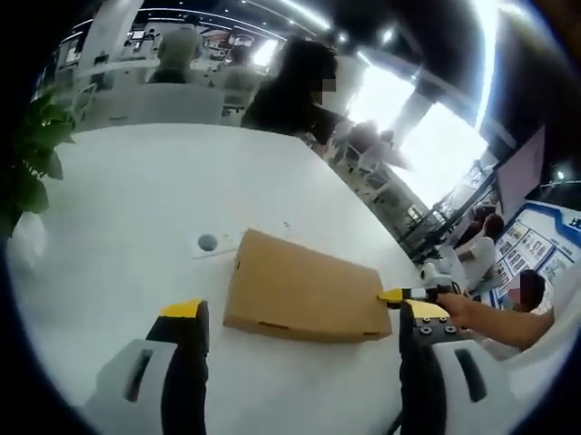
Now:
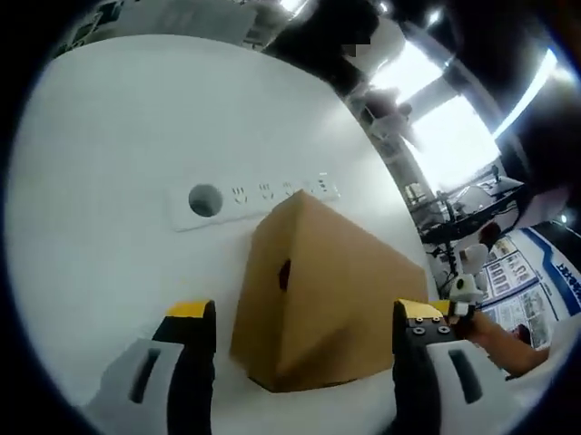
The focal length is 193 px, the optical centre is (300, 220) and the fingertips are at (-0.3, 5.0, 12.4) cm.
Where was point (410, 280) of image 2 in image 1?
[363, 281]
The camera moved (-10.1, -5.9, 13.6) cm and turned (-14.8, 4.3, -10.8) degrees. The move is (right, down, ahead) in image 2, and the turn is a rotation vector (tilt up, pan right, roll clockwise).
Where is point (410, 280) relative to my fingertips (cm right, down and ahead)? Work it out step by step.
Match in image 1: (363, 281)
Lens distortion: too large to triangulate
Depth by eye: about 24.0 cm
Right of the camera: about 16.3 cm
Down from the camera: about 8.9 cm
Offset = (right, down, depth) - fingertips = (16.3, 8.9, 24.0) - (-0.3, 5.0, 12.4) = (16.6, 3.9, 11.6) cm
If I closed now, would that point be between the fingertips? no
